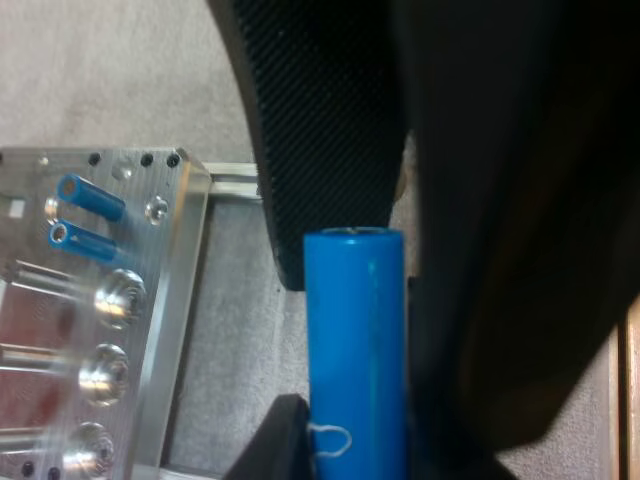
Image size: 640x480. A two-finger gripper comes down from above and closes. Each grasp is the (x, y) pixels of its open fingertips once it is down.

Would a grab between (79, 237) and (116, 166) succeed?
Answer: No

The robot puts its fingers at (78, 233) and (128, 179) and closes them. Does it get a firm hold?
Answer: No

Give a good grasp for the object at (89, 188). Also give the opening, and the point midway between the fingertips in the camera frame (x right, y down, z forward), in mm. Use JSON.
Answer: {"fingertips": [[66, 209], [132, 187]], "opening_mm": 54, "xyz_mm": [-164, -36, 428]}

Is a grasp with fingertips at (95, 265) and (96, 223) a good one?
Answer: Yes

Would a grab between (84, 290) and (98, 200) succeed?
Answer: No

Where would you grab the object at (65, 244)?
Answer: [[57, 257], [127, 234]]

